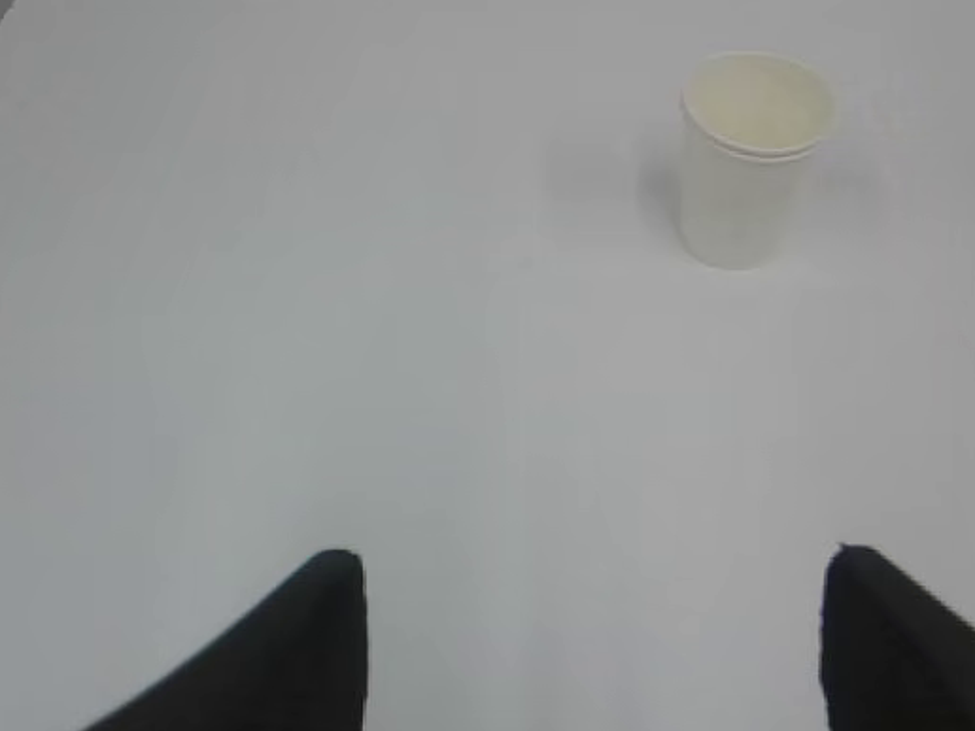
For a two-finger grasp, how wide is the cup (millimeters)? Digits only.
62

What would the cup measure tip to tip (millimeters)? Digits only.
102

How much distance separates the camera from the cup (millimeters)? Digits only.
461

